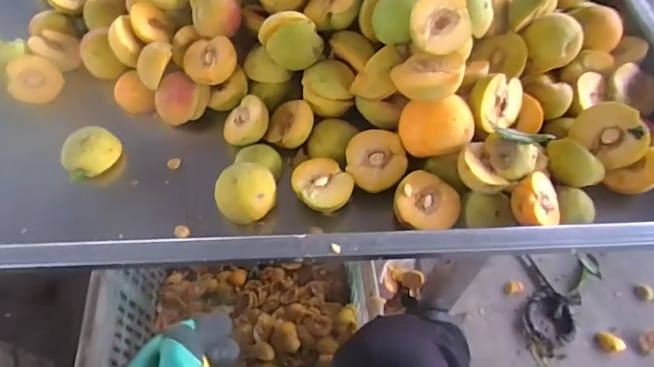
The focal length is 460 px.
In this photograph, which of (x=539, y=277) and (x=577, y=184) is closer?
(x=577, y=184)

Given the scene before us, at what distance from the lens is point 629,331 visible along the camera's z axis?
85.4cm

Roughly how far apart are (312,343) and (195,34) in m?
0.45

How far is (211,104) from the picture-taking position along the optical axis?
54.2 centimetres

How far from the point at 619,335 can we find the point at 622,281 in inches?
4.52

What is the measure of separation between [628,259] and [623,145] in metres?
0.59

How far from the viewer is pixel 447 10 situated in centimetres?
43.8

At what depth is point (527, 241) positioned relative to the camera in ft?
1.37

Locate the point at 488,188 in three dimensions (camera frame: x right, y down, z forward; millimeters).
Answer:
(157, 4, 453)

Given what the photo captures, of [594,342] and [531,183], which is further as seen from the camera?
[594,342]

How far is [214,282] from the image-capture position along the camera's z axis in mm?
820

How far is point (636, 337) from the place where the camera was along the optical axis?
84.6 cm

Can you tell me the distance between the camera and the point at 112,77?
0.57 m

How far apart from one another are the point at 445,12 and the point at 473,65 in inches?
3.56

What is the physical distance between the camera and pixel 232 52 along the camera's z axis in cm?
53.2

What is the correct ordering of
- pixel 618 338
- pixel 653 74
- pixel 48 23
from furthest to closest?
pixel 618 338
pixel 48 23
pixel 653 74

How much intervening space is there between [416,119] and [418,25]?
9.1 cm

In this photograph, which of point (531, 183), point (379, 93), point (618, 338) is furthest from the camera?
point (618, 338)

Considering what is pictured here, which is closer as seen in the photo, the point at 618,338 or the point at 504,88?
the point at 504,88

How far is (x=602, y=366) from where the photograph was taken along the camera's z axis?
2.704 ft

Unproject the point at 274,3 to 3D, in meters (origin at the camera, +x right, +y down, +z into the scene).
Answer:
(-0.062, -0.213, 0.529)

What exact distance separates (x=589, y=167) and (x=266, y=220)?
0.33 meters

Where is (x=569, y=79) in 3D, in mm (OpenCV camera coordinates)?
(287, -124, 550)
